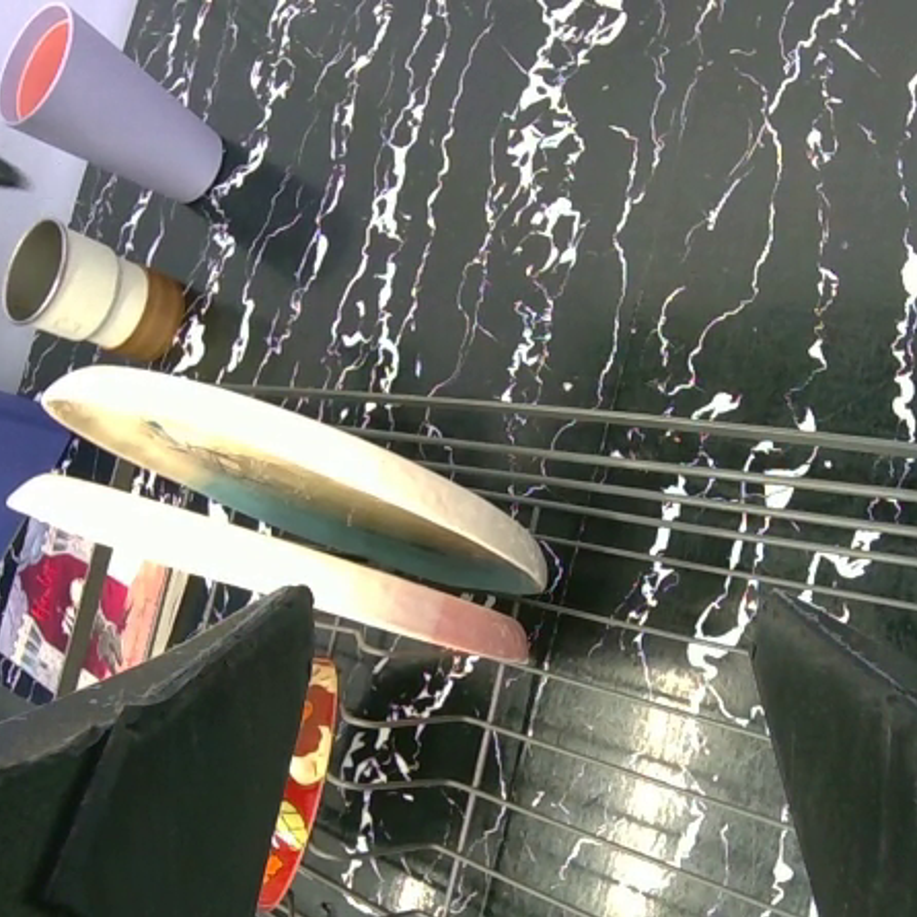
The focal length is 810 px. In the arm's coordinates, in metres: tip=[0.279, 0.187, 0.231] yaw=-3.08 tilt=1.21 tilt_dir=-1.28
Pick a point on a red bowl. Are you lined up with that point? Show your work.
Red bowl: pixel (309, 765)
Going straight down, the gripper lands at: (806, 673)
Error right in the image ~ -0.182 m
Error up in the image ~ -0.035 m
Image right, in the arm's axes = (cos(yaw), sin(yaw)) = (cos(-3.08), sin(-3.08)) = (-0.998, -0.062)
Image up, in the arm's axes = (-sin(yaw), cos(yaw)) = (0.062, -0.998)
Move = error right * image right + error up * image up = -0.182 * (-0.998, -0.062) + (-0.035) * (0.062, -0.998) = (0.179, 0.046) m
Goal = tip + move = (0.279, 0.187) + (0.179, 0.046) = (0.458, 0.233) m
Length of the move = sqrt(0.179**2 + 0.046**2) = 0.185 m
Lined up (within 0.02 m)? 0.185 >= 0.02, so no
